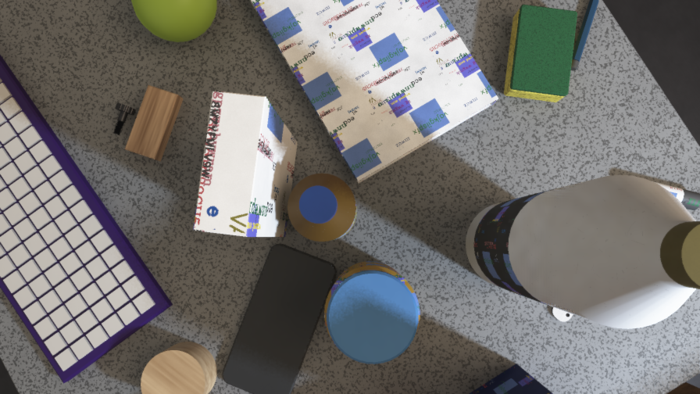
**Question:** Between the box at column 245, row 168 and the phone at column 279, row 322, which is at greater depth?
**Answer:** the phone

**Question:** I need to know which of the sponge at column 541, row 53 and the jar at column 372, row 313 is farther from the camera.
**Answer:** the sponge

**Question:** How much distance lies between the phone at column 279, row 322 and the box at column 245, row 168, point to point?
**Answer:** about 216 millimeters

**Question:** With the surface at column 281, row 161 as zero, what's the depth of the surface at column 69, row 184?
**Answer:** about 70 millimeters

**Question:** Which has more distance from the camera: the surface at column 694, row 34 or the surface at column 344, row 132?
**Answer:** the surface at column 694, row 34

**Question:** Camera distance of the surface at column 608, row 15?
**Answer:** about 543 millimeters

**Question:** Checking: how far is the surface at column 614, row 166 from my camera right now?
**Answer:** about 531 millimeters

